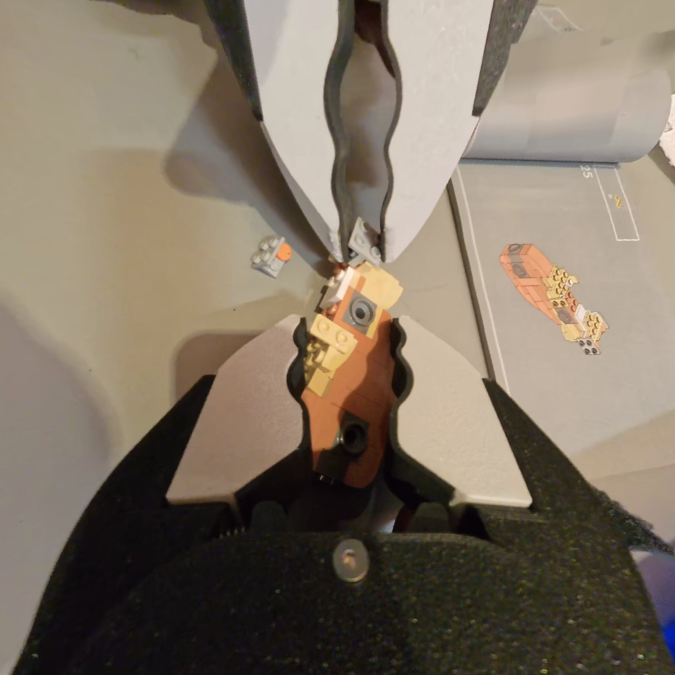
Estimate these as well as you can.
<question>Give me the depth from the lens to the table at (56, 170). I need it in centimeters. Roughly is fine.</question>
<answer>16 centimeters</answer>
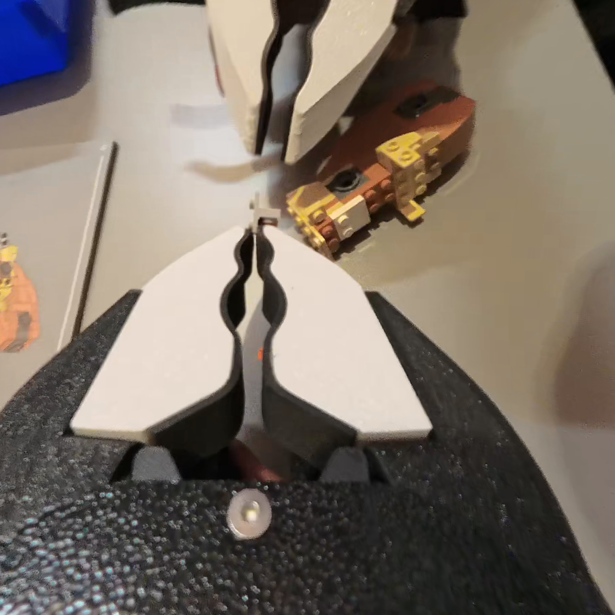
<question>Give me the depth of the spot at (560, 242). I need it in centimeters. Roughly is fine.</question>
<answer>18 centimeters</answer>
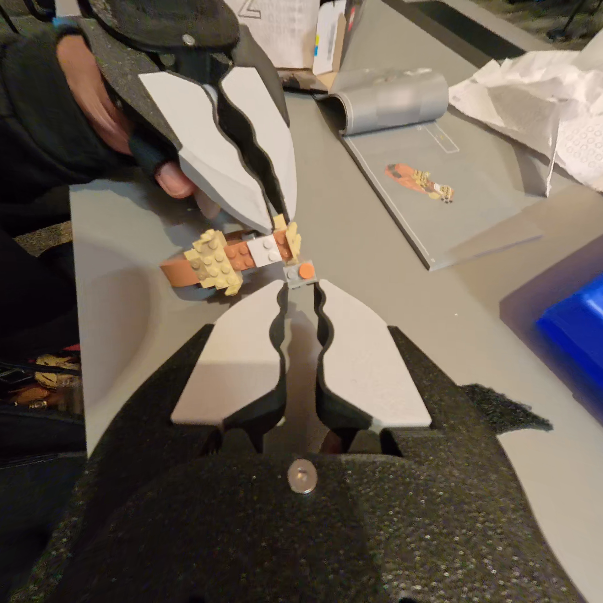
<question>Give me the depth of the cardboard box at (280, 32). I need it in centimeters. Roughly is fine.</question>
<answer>32 centimeters</answer>
